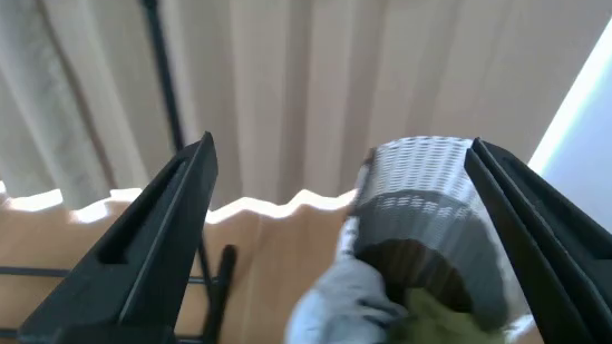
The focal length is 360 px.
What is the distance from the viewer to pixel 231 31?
0.81 meters

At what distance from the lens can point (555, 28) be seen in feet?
2.55

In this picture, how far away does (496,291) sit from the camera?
2.204ft

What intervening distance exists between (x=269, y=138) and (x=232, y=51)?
0.26m

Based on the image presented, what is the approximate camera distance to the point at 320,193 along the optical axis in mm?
1134

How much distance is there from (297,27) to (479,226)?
594 millimetres

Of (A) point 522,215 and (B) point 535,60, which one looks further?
(B) point 535,60

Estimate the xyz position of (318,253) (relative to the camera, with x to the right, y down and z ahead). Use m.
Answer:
(0.039, 0.239, 1.064)

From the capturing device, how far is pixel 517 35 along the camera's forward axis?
2.584 feet

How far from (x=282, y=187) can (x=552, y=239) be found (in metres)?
1.01

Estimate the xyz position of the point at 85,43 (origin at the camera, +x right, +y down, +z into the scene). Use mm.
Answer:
(-508, -296, 837)

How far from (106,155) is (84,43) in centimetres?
34.9

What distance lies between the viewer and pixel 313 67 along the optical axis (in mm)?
859

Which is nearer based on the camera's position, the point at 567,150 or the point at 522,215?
the point at 522,215

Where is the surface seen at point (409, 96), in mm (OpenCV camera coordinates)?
(264, -192, 899)

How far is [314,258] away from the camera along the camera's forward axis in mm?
1050

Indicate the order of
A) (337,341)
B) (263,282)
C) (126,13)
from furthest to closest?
1. (263,282)
2. (126,13)
3. (337,341)

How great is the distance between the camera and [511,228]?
0.448 feet

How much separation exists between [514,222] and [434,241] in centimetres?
80.0

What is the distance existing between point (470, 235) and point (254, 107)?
60.8 centimetres

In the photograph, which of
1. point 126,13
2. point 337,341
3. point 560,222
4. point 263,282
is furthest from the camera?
point 263,282

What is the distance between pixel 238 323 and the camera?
89.3 centimetres
